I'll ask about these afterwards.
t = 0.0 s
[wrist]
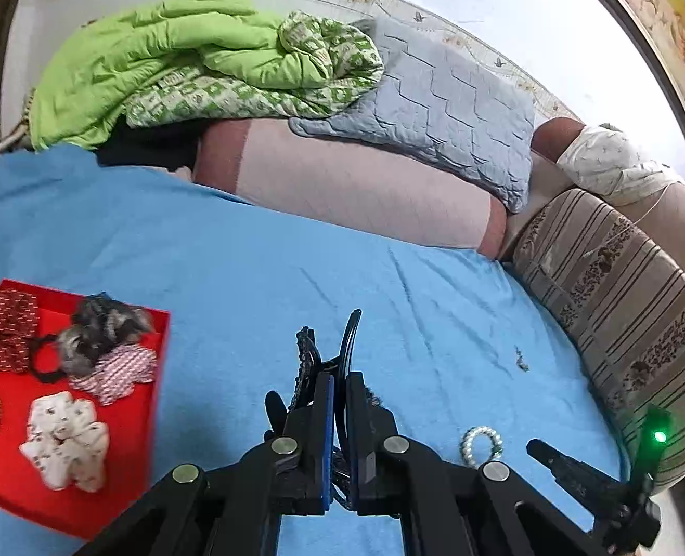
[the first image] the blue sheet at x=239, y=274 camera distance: 0.437 meters
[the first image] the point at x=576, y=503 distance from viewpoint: 0.283 meters
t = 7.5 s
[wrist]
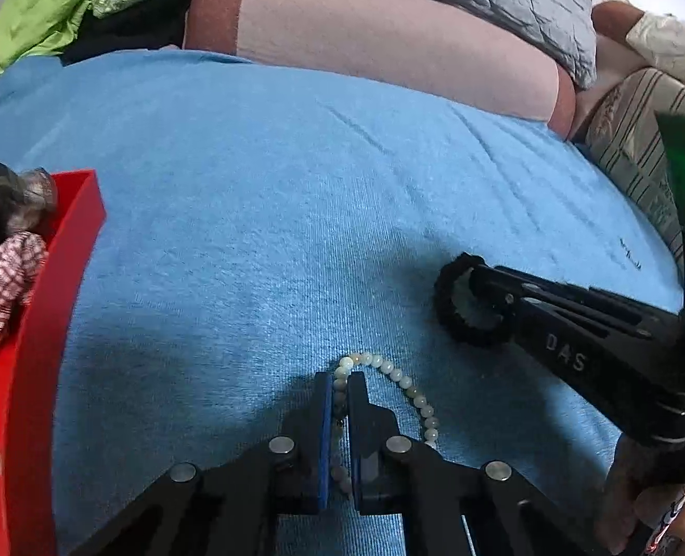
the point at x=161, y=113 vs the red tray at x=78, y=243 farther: the point at x=161, y=113
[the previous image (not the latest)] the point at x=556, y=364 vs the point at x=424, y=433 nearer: the point at x=424, y=433
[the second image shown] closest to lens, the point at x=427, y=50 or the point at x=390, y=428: the point at x=390, y=428
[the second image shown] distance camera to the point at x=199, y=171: 0.200 meters
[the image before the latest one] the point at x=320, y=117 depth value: 0.614 meters
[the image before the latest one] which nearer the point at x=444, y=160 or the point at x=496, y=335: the point at x=496, y=335
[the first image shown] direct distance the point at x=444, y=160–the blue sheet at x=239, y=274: 0.551 meters
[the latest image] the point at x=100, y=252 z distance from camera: 0.143 meters
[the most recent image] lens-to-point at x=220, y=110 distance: 0.263 meters
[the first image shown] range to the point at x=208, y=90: 0.527 meters
